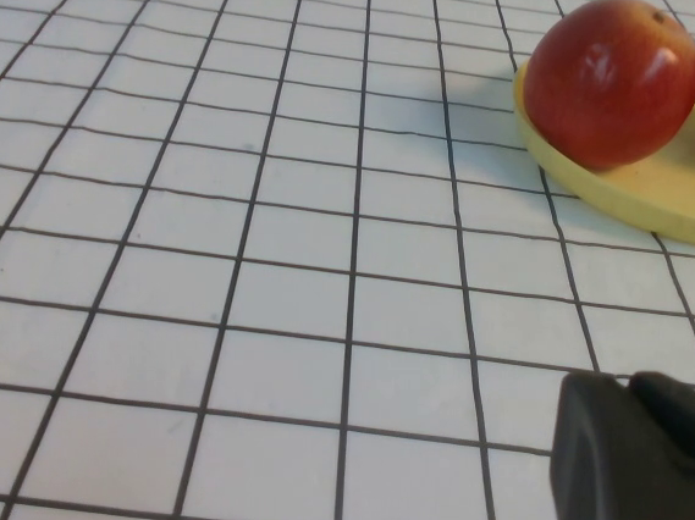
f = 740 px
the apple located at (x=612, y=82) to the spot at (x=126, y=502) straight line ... 27.9 centimeters.
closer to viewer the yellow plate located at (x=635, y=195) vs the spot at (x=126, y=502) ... The spot at (x=126, y=502).
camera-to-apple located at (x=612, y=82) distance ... 35.4 centimeters.
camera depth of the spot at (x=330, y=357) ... 27.6 centimeters.
